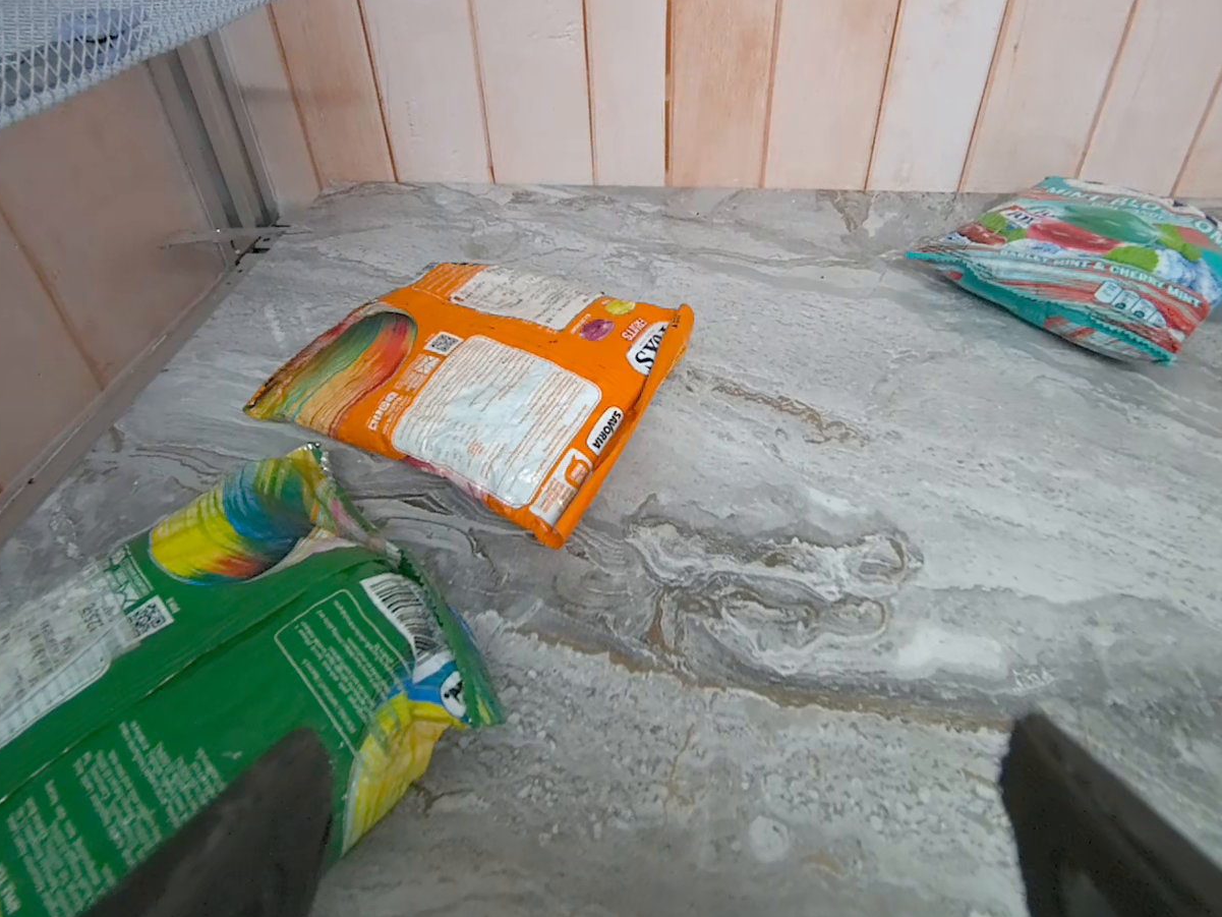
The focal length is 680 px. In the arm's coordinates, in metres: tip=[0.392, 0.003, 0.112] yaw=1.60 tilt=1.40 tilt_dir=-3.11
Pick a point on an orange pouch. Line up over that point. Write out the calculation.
Orange pouch: at (479, 393)
Spot straight below the gripper: below the picture
Error right in the picture: about -0.071 m
Error up in the picture: about 0.167 m
Picture right, in the arm's axes = (cos(yaw), sin(yaw)) = (cos(1.60), sin(1.60)) = (-0.029, 1.000)
Picture up, in the arm's axes = (-sin(yaw), cos(yaw)) = (-1.000, -0.029)
Move = error right * picture right + error up * picture up = -0.071 * (-0.029, 1.000) + 0.167 * (-1.000, -0.029) = (-0.165, -0.076) m
Target = tip + move = (0.392, 0.003) + (-0.165, -0.076) = (0.227, -0.073) m
Distance to move = sqrt((-0.165)^2 + (-0.076)^2) = 0.182 m
Already lined up (within 0.02 m)? 0.182 >= 0.02, so no
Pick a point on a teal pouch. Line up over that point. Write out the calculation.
Teal pouch: at (1103, 269)
Spot straight below the gripper: below the picture
Error right in the picture: about 0.219 m
Error up in the picture: about 0.250 m
Picture right, in the arm's axes = (cos(yaw), sin(yaw)) = (cos(1.60), sin(1.60)) = (-0.029, 1.000)
Picture up, in the arm's axes = (-sin(yaw), cos(yaw)) = (-1.000, -0.029)
Move = error right * picture right + error up * picture up = 0.219 * (-0.029, 1.000) + 0.250 * (-1.000, -0.029) = (-0.256, 0.212) m
Target = tip + move = (0.392, 0.003) + (-0.256, 0.212) = (0.136, 0.215) m
Distance to move = sqrt((-0.256)^2 + 0.212^2) = 0.332 m
Already lined up (within 0.02 m)? 0.332 >= 0.02, so no
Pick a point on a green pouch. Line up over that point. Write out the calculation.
Green pouch: at (111, 711)
Spot straight below the gripper: below the picture
Error right in the picture: about -0.138 m
Error up in the picture: about 0.046 m
Picture right, in the arm's axes = (cos(yaw), sin(yaw)) = (cos(1.60), sin(1.60)) = (-0.029, 1.000)
Picture up, in the arm's axes = (-sin(yaw), cos(yaw)) = (-1.000, -0.029)
Move = error right * picture right + error up * picture up = -0.138 * (-0.029, 1.000) + 0.046 * (-1.000, -0.029) = (-0.042, -0.139) m
Target = tip + move = (0.392, 0.003) + (-0.042, -0.139) = (0.350, -0.136) m
Distance to move = sqrt((-0.042)^2 + (-0.139)^2) = 0.145 m
Already lined up (within 0.02 m)? 0.145 >= 0.02, so no
